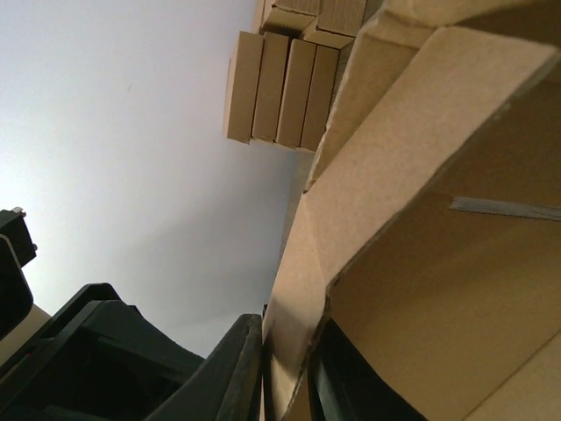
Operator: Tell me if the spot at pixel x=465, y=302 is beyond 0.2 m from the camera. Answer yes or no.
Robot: No
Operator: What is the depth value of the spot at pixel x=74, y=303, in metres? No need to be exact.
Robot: 0.17 m
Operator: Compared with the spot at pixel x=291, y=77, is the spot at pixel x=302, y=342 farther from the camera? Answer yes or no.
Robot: No
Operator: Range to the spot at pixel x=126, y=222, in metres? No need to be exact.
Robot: 0.63 m
